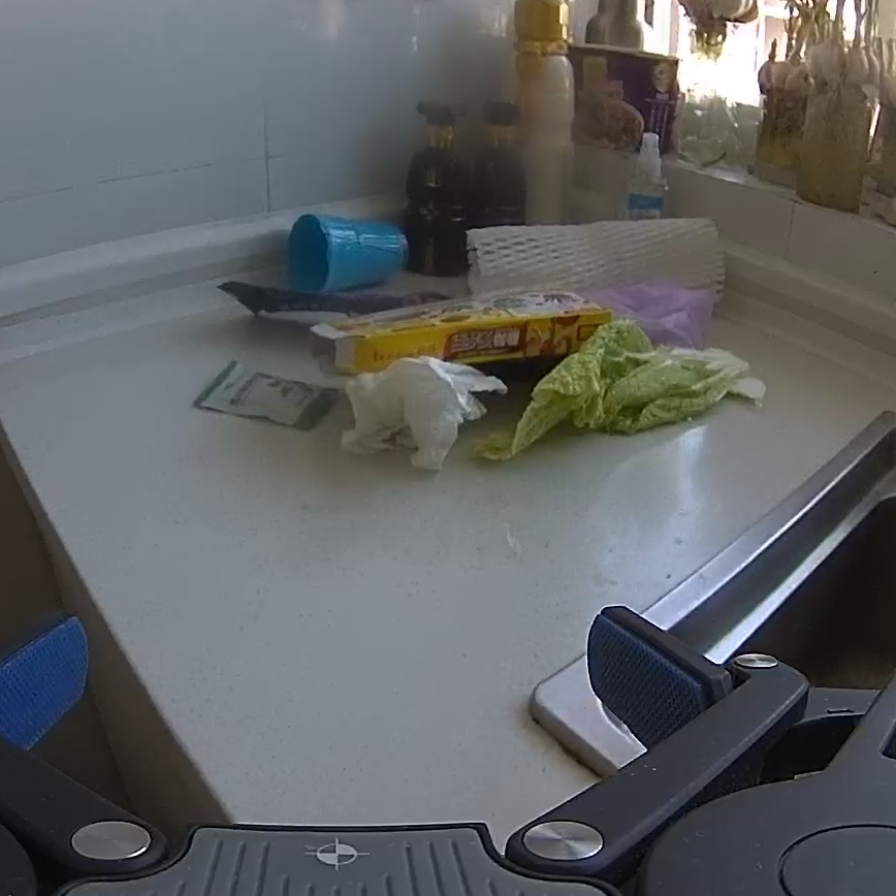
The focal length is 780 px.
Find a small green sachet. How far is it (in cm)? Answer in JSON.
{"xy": [270, 395], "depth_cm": 45.9}
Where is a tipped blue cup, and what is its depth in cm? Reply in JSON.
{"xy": [343, 251], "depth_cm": 58.2}
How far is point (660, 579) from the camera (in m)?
0.309
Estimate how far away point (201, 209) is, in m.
0.572
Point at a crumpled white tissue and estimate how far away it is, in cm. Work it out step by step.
Position in the image: (410, 406)
Endpoints: (342, 391), (466, 423)
Span in pixels = √((466 − 342)² + (423 − 391)²) = 128 px
Real span ≈ 6.4 cm
Distance from the camera = focal length × real span / span in pixels = 780 × 6.4 / 128 = 39.0 cm
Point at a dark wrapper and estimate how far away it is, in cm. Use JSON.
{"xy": [296, 302], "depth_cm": 53.8}
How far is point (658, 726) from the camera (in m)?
0.097
